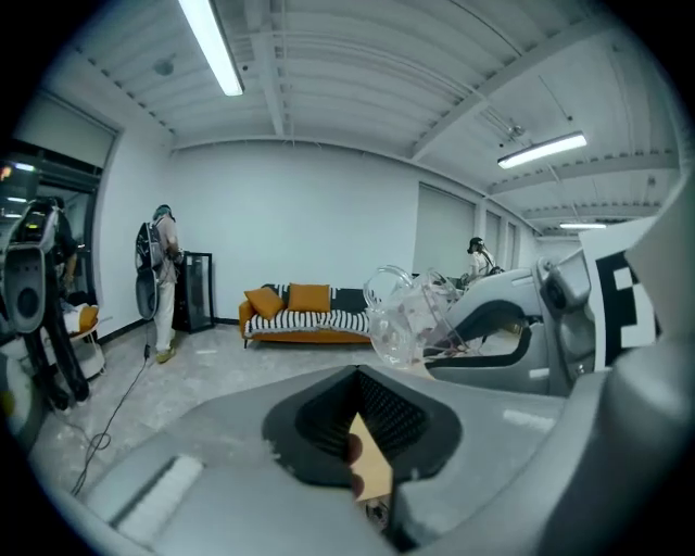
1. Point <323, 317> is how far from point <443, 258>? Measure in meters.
2.267 meters
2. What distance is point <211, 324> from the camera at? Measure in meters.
1.804 meters or so.
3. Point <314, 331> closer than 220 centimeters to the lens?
Yes.
